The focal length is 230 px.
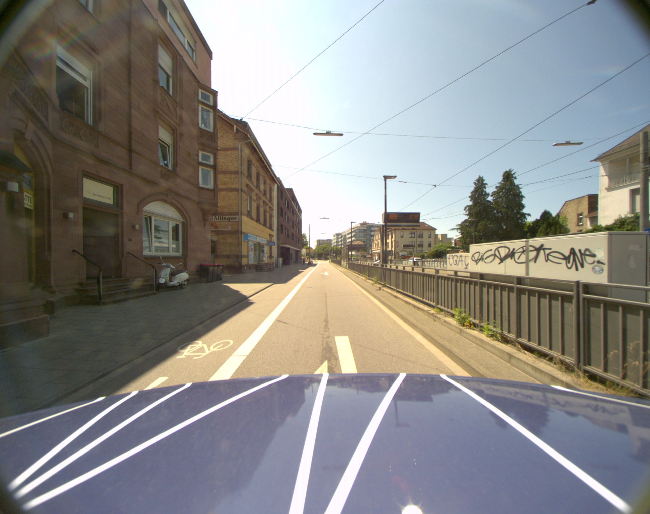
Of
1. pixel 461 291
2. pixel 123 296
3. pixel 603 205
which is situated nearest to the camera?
pixel 461 291

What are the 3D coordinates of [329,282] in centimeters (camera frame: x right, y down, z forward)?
(20, 146, 1475)

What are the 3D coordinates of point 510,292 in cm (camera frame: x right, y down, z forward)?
(248, 44, 308)

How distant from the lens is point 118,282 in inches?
314

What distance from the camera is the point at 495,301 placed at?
10.8ft

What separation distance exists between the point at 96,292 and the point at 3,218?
3530 mm

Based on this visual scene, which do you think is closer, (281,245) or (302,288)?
(302,288)

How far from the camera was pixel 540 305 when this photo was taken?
2.63 metres

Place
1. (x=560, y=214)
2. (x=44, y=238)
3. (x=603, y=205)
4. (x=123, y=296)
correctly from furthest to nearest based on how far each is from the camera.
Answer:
(x=560, y=214) → (x=603, y=205) → (x=123, y=296) → (x=44, y=238)

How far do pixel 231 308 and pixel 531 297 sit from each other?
24.5 feet

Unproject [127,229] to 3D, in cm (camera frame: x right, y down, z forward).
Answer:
(-725, -110, 832)

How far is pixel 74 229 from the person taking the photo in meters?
6.54

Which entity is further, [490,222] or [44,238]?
[490,222]

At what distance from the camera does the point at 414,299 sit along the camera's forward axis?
6284 mm

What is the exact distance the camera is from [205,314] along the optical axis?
6.58 m

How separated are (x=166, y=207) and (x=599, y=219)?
110 ft

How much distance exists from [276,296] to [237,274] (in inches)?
464

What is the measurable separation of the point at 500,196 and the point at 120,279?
5112 cm

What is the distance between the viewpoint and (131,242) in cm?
848

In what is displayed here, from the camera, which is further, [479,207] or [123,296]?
[479,207]

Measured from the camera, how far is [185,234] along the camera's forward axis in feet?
39.1

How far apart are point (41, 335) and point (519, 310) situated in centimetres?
763

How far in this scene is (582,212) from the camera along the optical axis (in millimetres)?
40507
